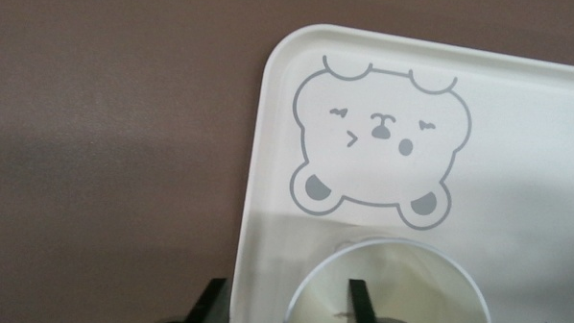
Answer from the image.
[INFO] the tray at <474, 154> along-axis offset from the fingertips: 2.3 inches
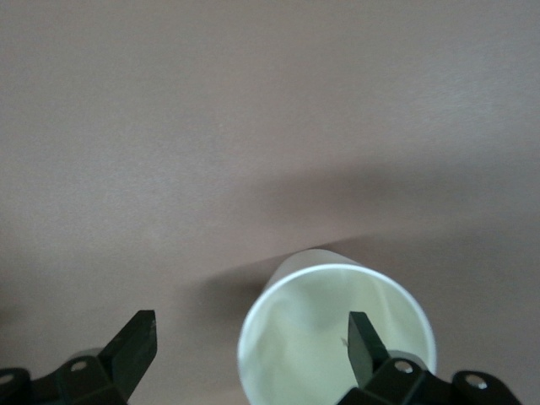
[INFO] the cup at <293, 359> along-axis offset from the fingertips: 0.8 inches
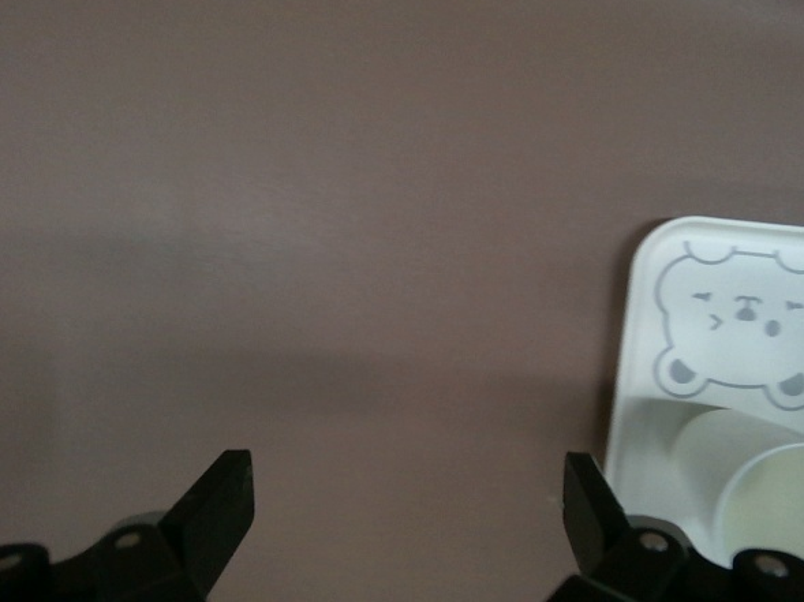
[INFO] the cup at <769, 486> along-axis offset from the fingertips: 5.3 inches
